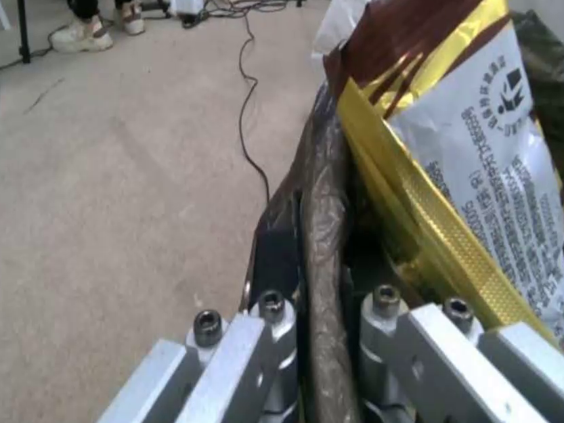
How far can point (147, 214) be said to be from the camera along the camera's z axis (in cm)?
79.3

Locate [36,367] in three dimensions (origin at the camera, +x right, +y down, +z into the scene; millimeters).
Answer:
(-423, 202, 567)

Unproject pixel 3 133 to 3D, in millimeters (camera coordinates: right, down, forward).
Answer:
(-865, -182, 1024)

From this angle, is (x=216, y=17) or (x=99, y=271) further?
(x=216, y=17)

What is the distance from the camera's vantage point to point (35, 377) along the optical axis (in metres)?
0.555

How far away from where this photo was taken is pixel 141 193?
0.843 meters

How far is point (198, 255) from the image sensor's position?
715mm

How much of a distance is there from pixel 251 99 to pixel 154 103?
0.331 metres

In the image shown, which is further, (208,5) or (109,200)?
(208,5)

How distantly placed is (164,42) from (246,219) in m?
1.013

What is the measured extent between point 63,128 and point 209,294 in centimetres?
74.0

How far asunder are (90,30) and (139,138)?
2.307 feet

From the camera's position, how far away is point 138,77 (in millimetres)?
1263

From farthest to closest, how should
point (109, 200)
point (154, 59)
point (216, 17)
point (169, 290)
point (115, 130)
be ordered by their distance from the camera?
point (216, 17), point (154, 59), point (115, 130), point (109, 200), point (169, 290)

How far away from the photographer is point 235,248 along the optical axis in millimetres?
724

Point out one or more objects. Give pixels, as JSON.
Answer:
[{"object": "gold wrapper", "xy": [479, 187]}]

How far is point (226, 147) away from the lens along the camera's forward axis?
3.157 ft

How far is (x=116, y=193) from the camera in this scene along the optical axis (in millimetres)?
844
